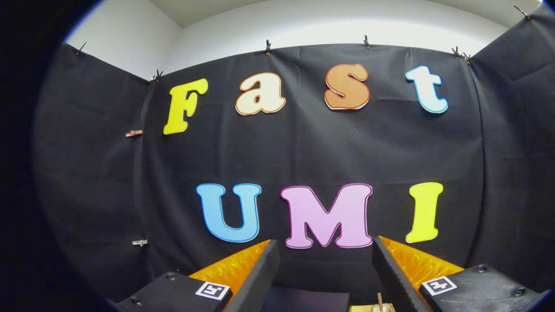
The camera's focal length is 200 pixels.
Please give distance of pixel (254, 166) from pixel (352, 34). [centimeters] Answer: Around 95.0 cm, point to point.
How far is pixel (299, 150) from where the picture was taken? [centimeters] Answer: The depth is 75.4 cm.
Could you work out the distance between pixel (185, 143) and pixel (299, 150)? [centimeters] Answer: I'd say 59.1 cm.
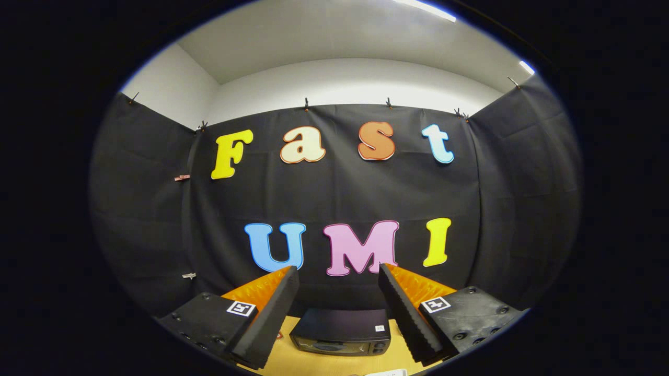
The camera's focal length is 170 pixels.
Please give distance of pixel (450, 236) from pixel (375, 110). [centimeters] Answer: Around 86.1 cm, point to point.
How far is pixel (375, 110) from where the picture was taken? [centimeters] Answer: The depth is 79.7 cm.
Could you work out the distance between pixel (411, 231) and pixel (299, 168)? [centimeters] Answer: I'd say 62.5 cm.
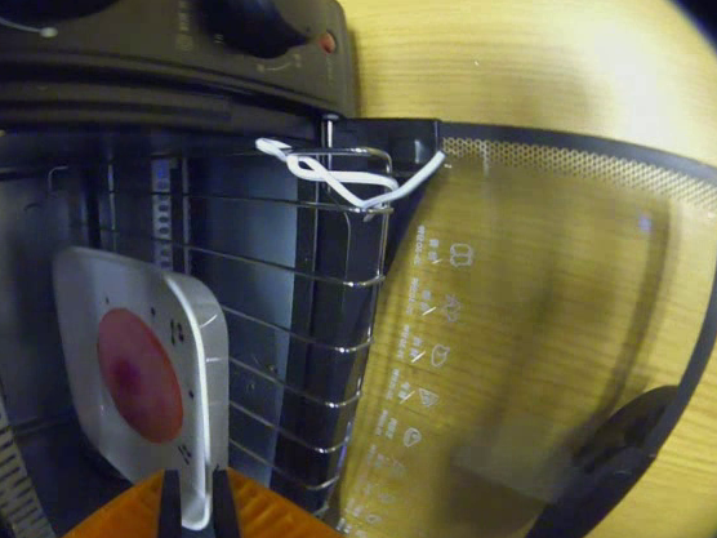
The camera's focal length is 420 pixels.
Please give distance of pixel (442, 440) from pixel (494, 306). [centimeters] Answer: Around 7.1 cm, point to point.
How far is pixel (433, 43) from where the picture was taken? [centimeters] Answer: The depth is 16.8 cm.
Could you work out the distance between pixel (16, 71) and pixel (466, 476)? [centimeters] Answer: I'd say 23.1 cm.
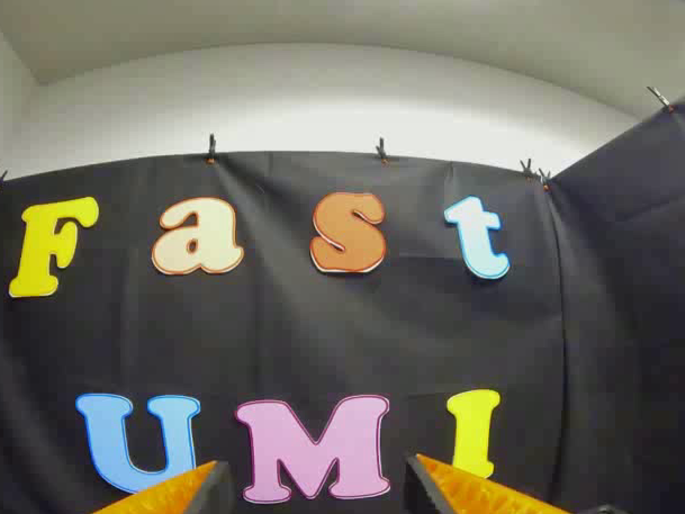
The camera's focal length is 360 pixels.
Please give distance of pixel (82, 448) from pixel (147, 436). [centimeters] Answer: Around 20.2 cm, point to point.
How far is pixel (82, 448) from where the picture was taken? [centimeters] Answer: The depth is 57.4 cm.
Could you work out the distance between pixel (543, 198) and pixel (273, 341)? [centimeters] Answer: I'd say 94.4 cm.
